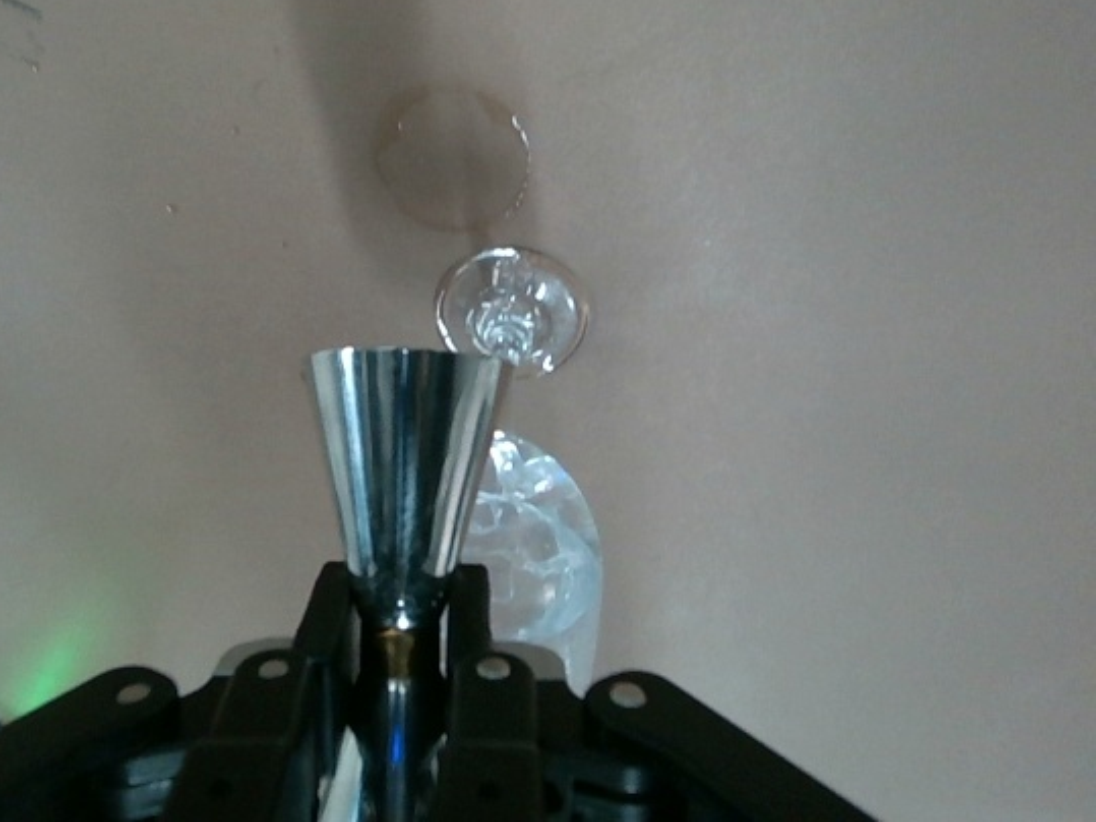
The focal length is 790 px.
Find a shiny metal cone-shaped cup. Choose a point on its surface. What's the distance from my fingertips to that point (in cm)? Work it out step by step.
Where the fingertips would meet: pixel (402, 640), depth: about 16.4 cm
Shiny metal cone-shaped cup: pixel (407, 416), depth: about 13.5 cm
Forward = object depth - fingertip depth = 13.5 - 16.4 = -2.9 cm
Right of the fingertips: about 0.3 cm
Down from the fingertips: about -5.0 cm
Straight-line distance = sqrt(forward^2 + right^2 + down^2) = sqrt((-2.9)^2 + 0.3^2 + (-5.0)^2) = 5.8 cm
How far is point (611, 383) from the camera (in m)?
0.374
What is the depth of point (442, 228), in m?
0.338
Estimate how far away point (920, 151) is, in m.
0.291
